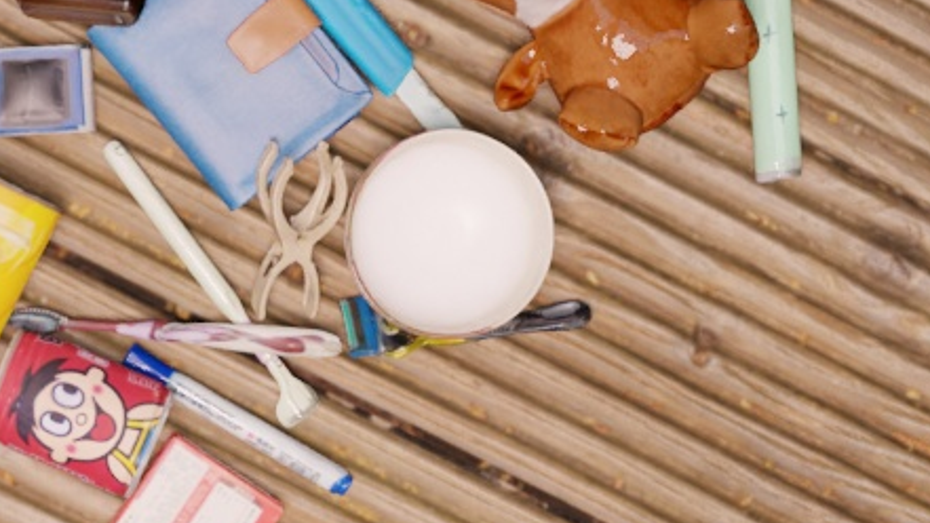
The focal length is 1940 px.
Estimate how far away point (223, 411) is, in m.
1.078
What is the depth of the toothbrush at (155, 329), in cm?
106.9
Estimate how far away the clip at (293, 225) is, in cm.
106.5
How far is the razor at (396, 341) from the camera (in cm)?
108.9
